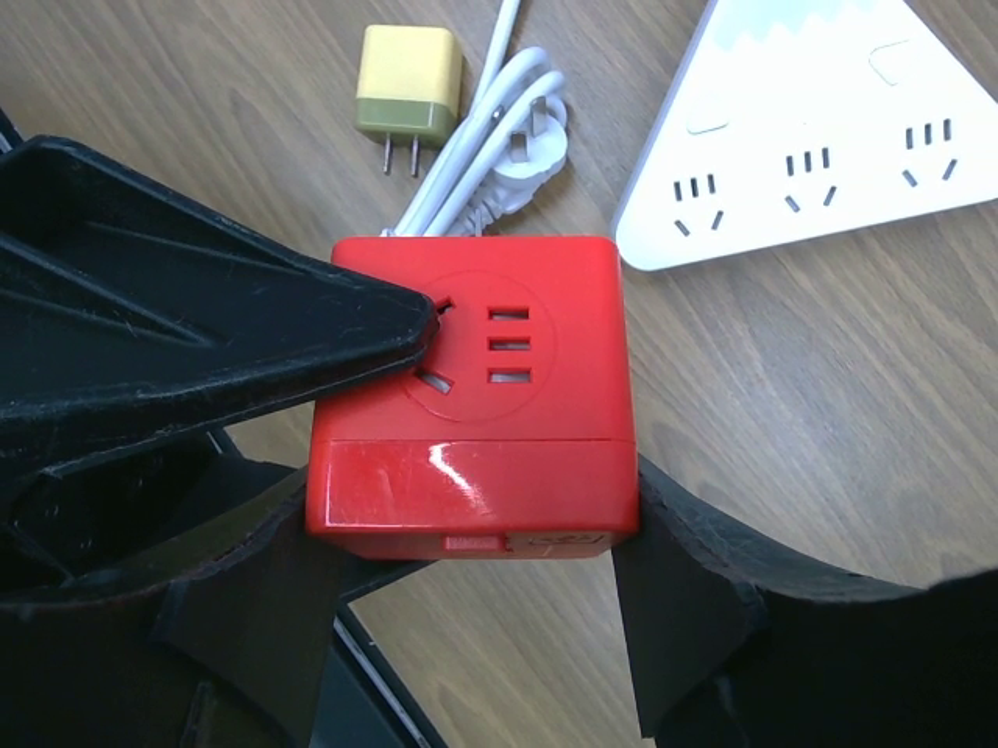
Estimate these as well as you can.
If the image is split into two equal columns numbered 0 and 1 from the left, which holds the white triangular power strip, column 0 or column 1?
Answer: Column 1
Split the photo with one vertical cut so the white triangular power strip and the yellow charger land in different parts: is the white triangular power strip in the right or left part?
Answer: Right
